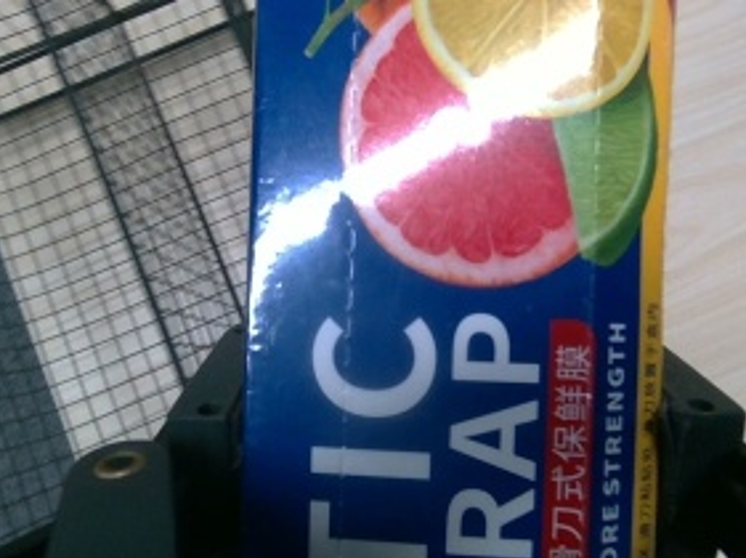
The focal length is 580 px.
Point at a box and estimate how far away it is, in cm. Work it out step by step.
Pixel: (463, 126)
Opposite edges: (251, 312), (660, 325)
Span in the image = √((660 − 251)² + (325 − 312)²) = 409 px
Actual span ≈ 5.0 cm
Depth = focal length × actual span / span in the image = 580 × 5.0 / 409 = 7.1 cm
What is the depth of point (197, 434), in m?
0.07
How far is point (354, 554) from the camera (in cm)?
7.1
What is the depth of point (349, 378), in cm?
7.1
